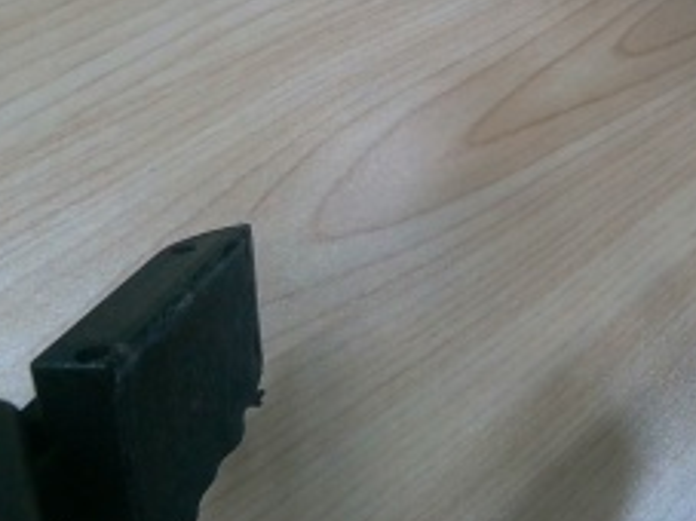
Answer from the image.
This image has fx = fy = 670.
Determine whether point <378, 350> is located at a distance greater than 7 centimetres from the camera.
yep
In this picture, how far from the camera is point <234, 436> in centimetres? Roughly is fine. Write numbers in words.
nine centimetres
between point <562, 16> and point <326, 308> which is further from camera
point <562, 16>
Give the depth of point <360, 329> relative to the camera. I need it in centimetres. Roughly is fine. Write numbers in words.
twelve centimetres
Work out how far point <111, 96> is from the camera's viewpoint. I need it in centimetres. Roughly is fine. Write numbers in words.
fourteen centimetres
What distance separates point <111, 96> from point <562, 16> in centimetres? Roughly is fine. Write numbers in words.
ten centimetres
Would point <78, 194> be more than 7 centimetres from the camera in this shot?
yep
